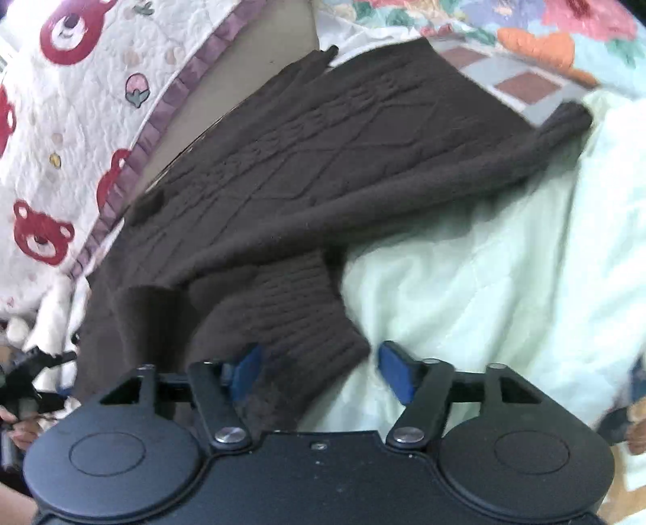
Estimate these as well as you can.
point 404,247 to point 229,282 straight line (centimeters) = 12.7
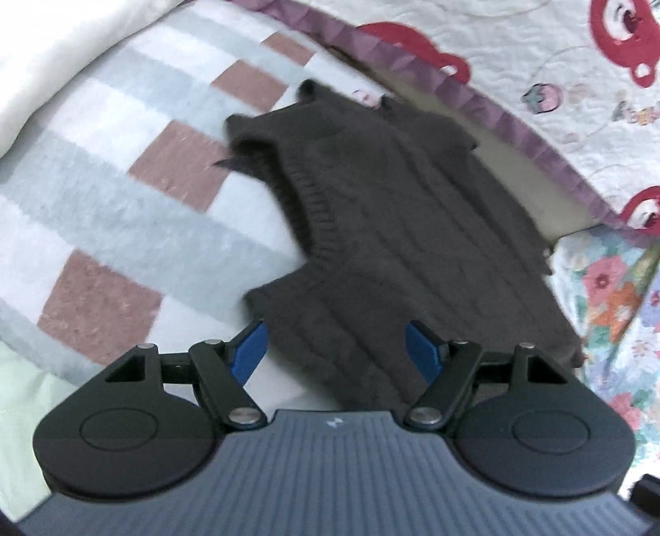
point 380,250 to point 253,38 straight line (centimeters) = 31.7
